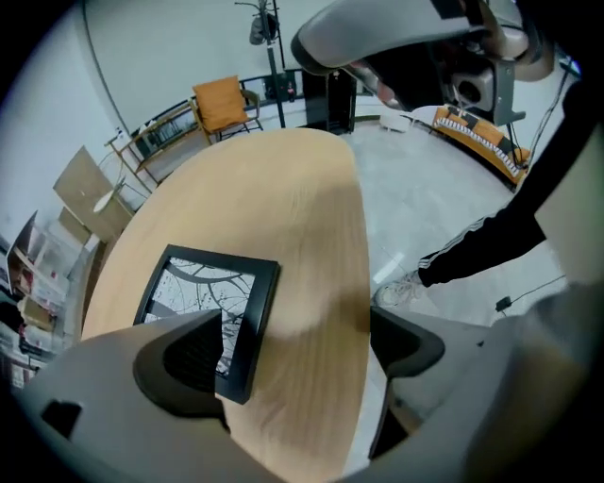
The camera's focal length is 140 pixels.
How far is the surface at <408, 187> from where the picture was taken, in centimetres? No need to be exact.
85
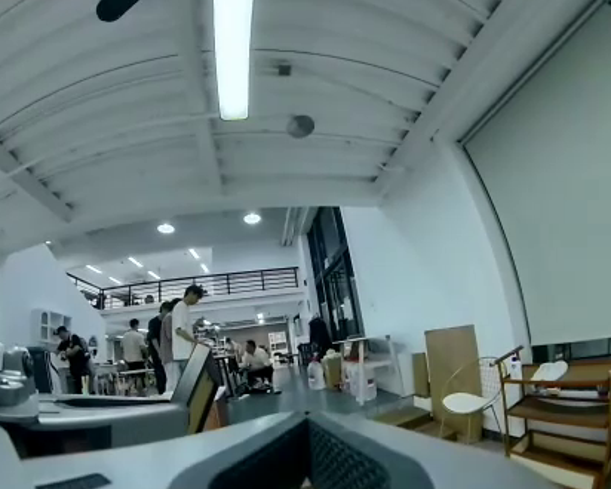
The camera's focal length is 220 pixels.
How far is the surface at <436, 313> from where the picture was taken, in centimetres? No need to be exact.
192
